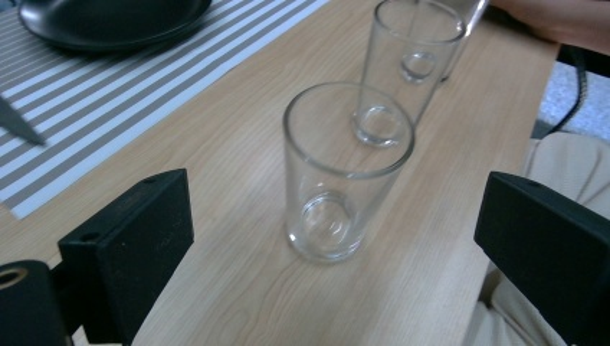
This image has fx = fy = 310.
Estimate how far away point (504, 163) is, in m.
0.285
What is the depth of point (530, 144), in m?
0.337
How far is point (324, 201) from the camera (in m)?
0.156
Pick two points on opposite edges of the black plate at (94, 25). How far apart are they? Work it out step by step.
Physical size ≈ 17.7 cm
Edge pixels: (25, 25), (194, 25)
Apparent size = 194 - 25 = 169 px
